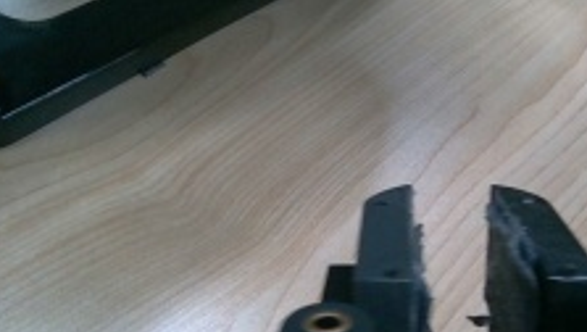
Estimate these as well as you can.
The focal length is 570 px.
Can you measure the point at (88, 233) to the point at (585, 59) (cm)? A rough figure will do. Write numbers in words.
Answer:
twenty-seven centimetres
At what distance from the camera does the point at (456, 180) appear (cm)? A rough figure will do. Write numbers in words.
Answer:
twenty-four centimetres
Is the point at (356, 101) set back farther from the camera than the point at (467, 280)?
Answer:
yes
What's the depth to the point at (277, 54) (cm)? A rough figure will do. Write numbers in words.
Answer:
twenty-six centimetres
